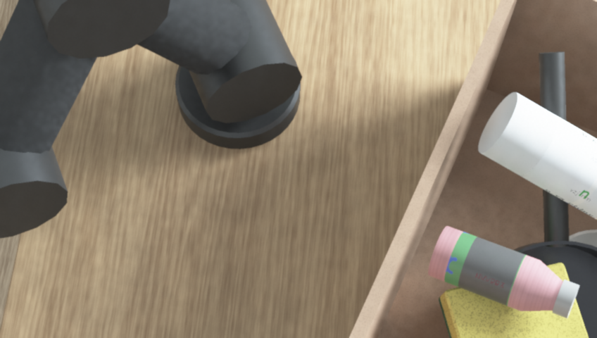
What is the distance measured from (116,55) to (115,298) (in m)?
0.285

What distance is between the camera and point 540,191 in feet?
3.682

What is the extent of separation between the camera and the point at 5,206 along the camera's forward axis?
93.6 cm

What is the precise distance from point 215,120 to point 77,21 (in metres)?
0.302

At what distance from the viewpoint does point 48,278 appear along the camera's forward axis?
108.3cm

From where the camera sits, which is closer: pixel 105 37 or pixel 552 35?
pixel 105 37

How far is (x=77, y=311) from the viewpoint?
3.507 feet

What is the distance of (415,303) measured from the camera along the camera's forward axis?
107.1 cm

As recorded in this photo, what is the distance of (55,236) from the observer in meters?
1.103

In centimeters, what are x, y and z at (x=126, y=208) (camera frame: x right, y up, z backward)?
(-18.2, -4.1, -111.6)

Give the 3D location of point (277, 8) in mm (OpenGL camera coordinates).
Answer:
(-24, 186, -1221)

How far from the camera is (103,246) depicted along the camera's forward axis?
1.098m

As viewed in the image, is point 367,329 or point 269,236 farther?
point 269,236

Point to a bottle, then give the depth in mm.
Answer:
(500, 274), 880 mm

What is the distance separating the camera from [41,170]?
93.0 centimetres

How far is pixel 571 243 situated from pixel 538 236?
6.48 inches

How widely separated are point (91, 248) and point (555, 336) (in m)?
0.479

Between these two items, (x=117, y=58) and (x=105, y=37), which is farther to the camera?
(x=117, y=58)
